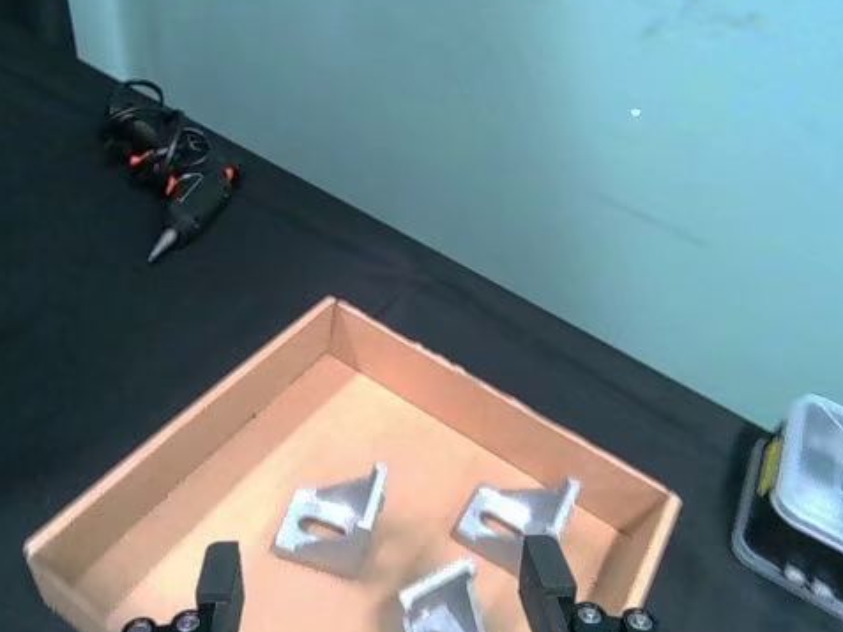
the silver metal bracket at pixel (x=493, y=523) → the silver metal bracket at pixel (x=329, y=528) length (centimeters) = 8
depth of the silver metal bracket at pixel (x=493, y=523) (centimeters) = 34
